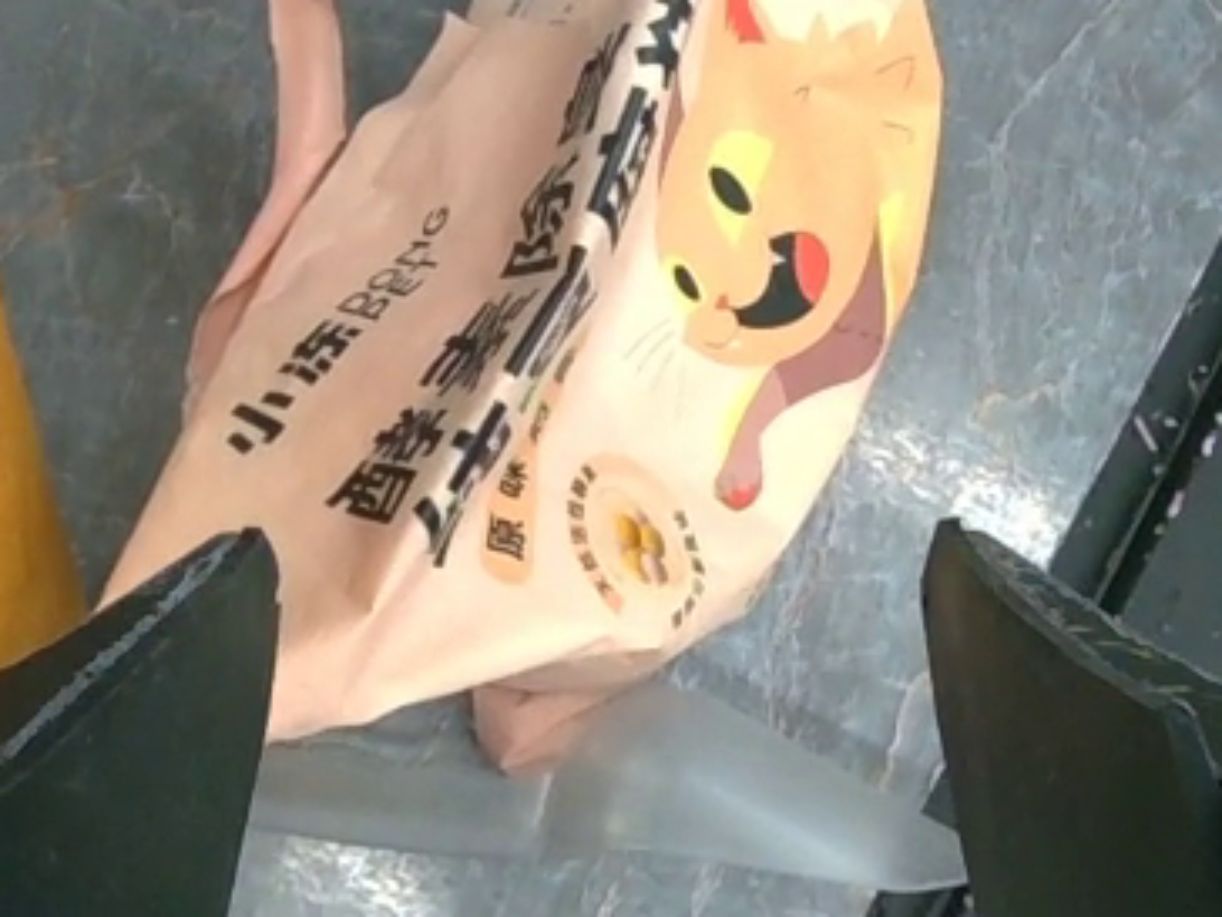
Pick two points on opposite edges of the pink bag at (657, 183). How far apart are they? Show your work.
True size: about 15.9 cm
Endpoints: (280, 82), (919, 254)
Apparent size = sqrt((919 - 280)^2 + (254 - 82)^2) = 662 px
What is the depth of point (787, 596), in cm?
41.4
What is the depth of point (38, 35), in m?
0.418
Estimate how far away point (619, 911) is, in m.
0.398
